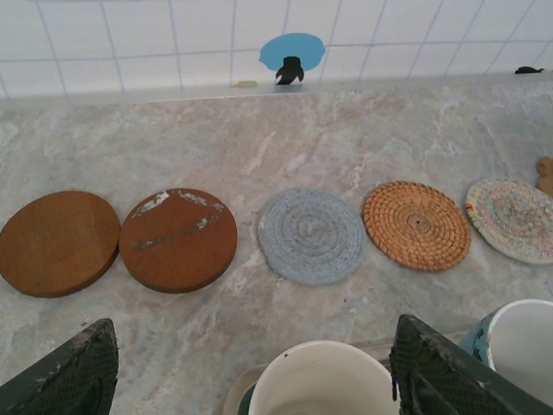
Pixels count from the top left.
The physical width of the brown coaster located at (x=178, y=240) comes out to 10.7 cm.
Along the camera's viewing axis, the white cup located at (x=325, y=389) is 24.4 cm out.
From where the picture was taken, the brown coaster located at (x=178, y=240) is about 35.1 cm away.
